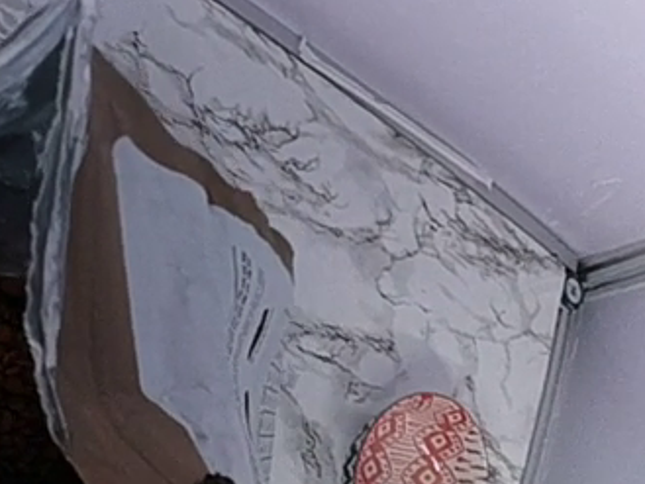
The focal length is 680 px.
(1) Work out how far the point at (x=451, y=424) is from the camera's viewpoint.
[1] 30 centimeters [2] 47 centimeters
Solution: 2
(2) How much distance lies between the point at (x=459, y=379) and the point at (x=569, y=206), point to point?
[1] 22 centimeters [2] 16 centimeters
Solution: 1
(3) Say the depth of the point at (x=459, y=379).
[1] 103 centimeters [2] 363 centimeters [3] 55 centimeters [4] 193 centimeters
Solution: 3
